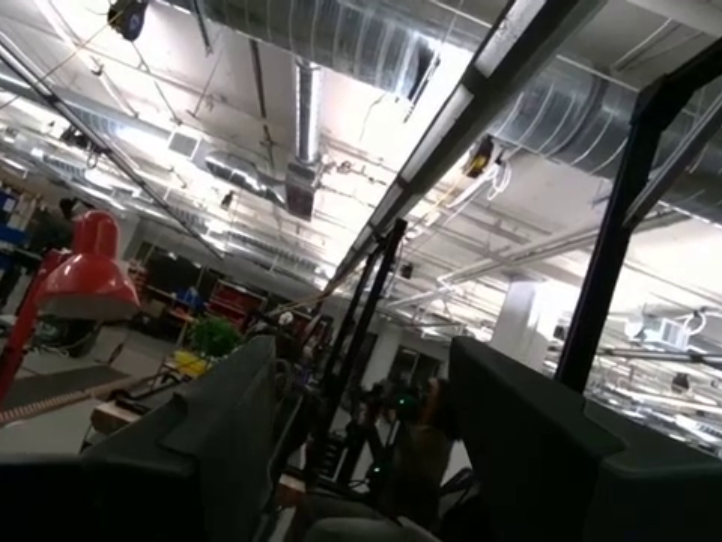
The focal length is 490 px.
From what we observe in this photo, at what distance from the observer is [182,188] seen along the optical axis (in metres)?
5.77

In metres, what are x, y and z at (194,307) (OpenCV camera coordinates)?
(-2.014, 0.444, 5.754)

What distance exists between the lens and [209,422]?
64 millimetres

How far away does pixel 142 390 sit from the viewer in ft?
6.92

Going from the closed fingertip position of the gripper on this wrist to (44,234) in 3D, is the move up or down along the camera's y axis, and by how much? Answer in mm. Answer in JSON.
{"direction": "up", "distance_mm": 426}

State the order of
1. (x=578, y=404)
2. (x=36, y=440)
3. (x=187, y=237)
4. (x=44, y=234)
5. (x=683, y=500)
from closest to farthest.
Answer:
1. (x=683, y=500)
2. (x=578, y=404)
3. (x=36, y=440)
4. (x=44, y=234)
5. (x=187, y=237)

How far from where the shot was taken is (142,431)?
6.1 cm

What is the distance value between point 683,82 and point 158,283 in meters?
5.77

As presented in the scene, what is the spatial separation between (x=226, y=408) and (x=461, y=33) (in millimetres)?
2542

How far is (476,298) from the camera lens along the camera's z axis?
19.123 ft

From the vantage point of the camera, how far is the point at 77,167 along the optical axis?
5.48 metres

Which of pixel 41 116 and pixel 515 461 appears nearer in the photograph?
pixel 515 461

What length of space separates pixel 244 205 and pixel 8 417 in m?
3.40

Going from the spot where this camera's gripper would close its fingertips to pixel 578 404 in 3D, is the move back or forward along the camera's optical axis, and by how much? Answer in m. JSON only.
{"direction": "back", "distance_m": 0.035}

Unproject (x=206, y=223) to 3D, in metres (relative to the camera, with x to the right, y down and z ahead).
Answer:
(-1.892, -0.580, 5.844)

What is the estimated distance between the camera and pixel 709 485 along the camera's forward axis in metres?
0.05

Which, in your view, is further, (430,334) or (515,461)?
(430,334)

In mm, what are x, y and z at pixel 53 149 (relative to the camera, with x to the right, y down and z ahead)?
(-3556, -1402, 5358)

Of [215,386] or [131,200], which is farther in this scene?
[131,200]

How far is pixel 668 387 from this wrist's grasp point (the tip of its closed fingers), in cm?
640.0

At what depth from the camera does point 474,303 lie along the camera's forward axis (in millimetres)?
5824

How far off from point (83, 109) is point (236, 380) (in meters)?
5.96

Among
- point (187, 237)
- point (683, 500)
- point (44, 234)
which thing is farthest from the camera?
point (187, 237)

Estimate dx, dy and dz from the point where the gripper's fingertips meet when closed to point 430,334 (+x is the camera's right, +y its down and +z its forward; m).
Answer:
(0.804, 0.729, 5.673)

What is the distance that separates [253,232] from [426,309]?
2.28 meters

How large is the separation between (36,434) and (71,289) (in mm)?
3391

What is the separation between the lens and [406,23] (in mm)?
2243
